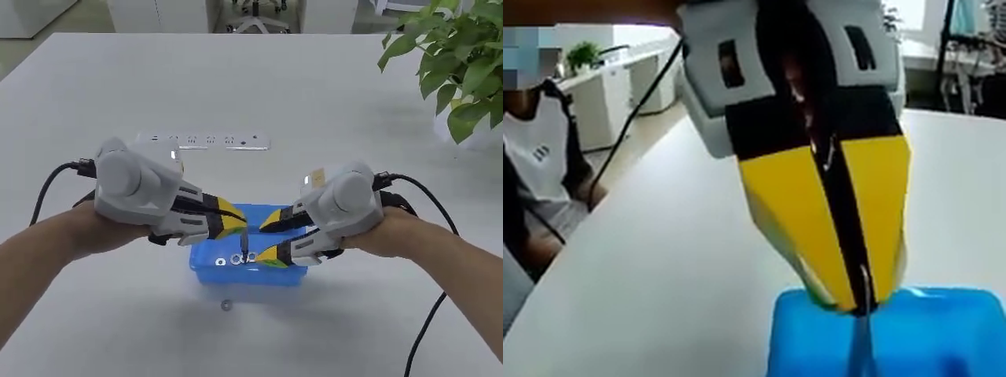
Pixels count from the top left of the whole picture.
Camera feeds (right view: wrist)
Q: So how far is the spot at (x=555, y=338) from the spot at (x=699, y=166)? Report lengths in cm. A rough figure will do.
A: 31 centimetres
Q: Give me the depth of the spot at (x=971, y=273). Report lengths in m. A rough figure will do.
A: 0.26 metres
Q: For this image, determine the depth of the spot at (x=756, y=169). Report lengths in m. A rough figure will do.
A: 0.10 metres
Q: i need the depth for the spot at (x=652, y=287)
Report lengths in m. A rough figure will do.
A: 0.30 metres
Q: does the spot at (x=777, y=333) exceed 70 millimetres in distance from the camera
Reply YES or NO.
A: YES
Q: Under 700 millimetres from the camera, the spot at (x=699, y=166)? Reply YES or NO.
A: YES
